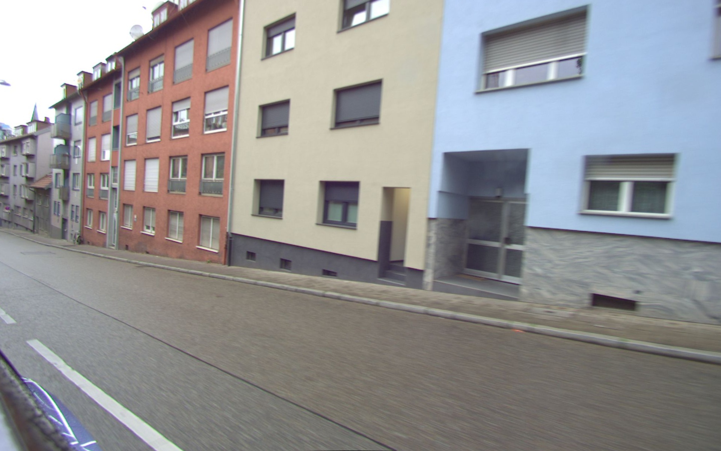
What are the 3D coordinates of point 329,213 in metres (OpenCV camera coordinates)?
(-0.82, -0.35, 12.06)

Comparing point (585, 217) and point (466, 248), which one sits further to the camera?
point (466, 248)

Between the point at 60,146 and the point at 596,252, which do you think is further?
the point at 60,146

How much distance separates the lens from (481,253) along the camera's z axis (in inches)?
391

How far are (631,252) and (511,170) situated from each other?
3.39 m

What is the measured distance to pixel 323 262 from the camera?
11.6 metres

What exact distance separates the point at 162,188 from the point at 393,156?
1536 cm

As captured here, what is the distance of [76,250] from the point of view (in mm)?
27437

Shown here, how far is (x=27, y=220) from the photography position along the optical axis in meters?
48.2

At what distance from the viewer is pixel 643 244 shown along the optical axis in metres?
6.39

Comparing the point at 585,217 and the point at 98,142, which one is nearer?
the point at 585,217

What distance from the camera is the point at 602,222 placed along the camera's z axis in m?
6.74

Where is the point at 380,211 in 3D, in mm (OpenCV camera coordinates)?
(673, -337, 10017)

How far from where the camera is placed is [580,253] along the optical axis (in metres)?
6.99

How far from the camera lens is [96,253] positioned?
2473 cm

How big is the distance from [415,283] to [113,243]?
24.9 metres

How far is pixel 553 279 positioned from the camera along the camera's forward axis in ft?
23.9

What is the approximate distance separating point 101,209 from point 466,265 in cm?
2764

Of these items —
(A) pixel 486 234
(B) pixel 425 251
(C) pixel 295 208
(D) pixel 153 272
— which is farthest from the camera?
(D) pixel 153 272

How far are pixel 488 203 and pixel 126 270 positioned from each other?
1456cm

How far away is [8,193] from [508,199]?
236 feet

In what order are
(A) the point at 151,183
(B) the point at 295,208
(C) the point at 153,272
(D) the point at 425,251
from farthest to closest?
(A) the point at 151,183 > (C) the point at 153,272 > (B) the point at 295,208 > (D) the point at 425,251

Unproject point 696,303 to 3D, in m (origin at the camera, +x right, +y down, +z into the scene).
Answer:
(5.39, 1.21, 5.91)
